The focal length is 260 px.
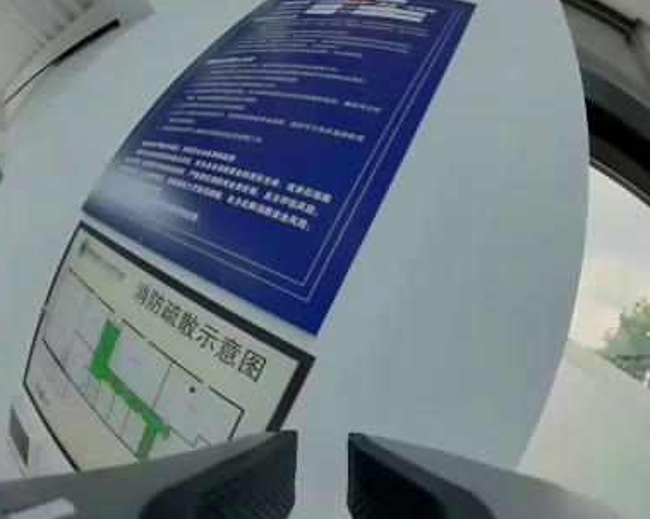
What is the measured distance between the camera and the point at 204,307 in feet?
0.522

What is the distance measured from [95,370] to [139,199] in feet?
0.501

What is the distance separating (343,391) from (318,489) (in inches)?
2.38

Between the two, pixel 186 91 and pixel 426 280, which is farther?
pixel 186 91

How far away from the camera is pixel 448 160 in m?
0.166

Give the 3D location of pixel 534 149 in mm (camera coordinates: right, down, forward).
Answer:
(154, -89, 161)

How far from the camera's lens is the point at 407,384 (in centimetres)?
12.4

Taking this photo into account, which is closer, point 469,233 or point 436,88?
point 469,233

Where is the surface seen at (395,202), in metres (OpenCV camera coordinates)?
(0.043, -0.036, 0.160)

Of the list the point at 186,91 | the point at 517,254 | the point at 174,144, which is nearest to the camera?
the point at 517,254

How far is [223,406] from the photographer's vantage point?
135 mm

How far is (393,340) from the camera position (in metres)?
0.133

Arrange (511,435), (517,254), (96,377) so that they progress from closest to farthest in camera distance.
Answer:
(511,435) < (517,254) < (96,377)

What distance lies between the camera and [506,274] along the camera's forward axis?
135 mm

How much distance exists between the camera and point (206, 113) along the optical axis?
0.229 m

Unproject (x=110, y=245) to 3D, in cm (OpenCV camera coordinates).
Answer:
(-19.3, -2.0, 20.0)

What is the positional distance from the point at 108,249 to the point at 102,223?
0.039m

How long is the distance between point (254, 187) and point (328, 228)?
65 mm

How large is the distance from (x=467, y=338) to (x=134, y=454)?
0.794ft

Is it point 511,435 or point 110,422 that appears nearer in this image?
point 511,435

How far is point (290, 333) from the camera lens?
0.144 m

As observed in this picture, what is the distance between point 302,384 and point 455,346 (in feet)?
0.288

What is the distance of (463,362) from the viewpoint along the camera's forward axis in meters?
0.123
